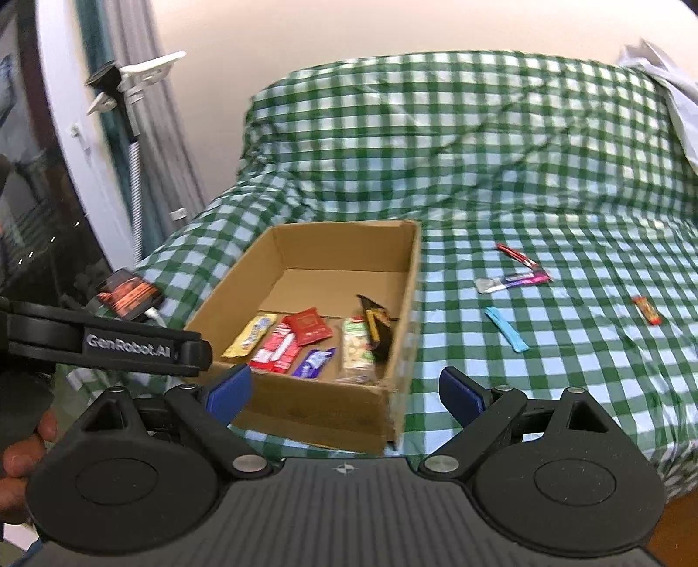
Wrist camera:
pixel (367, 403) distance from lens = 0.290m
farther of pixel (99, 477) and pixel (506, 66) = pixel (506, 66)
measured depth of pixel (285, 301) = 0.568m
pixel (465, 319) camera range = 0.497m
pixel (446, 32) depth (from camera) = 0.623m
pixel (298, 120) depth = 0.747m
